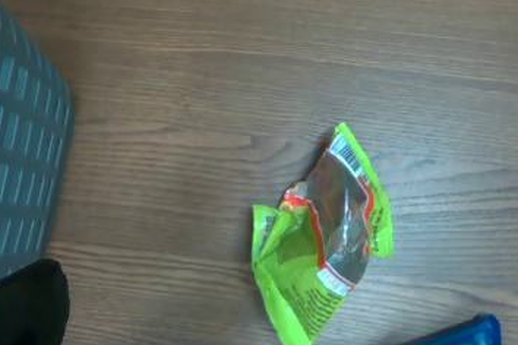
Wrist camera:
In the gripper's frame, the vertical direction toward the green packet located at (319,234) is down.
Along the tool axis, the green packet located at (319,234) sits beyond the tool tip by 25.0 cm.
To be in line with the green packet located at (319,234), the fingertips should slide 0.7 cm to the right.
